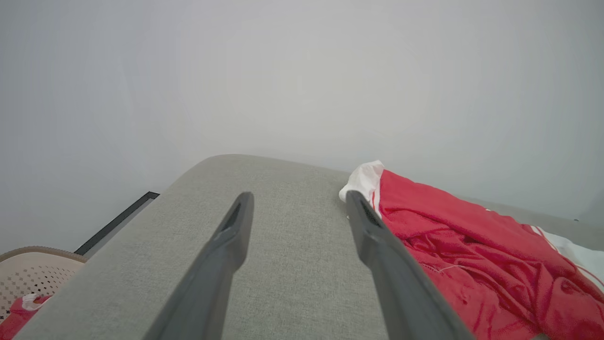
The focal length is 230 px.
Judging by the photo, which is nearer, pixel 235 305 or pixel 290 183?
pixel 235 305

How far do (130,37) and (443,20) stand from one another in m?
0.675

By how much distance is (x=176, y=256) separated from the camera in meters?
0.237

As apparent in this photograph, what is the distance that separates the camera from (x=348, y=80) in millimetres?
522

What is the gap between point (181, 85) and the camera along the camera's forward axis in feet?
1.810

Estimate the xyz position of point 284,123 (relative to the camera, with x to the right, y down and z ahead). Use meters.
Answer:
(-0.038, -0.100, 0.582)

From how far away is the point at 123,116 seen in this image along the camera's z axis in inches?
23.41

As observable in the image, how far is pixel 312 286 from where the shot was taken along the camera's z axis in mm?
225

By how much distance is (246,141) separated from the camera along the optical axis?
2.017ft

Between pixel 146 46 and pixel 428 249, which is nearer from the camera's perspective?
pixel 428 249

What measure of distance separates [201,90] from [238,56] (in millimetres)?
125

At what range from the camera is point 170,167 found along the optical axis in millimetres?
684

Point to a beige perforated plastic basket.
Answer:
[28, 274]

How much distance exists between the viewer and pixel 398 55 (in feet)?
1.616

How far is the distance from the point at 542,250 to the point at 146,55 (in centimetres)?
79.0

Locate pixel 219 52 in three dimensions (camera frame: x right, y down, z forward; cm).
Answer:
(-17.7, -24.5, 51.0)

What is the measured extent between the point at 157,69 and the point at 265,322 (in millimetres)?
579

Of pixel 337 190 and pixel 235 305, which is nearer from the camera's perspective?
pixel 235 305
